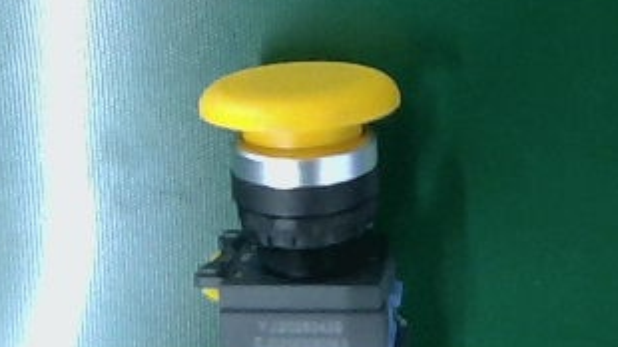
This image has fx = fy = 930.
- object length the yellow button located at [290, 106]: 3.7 centimetres
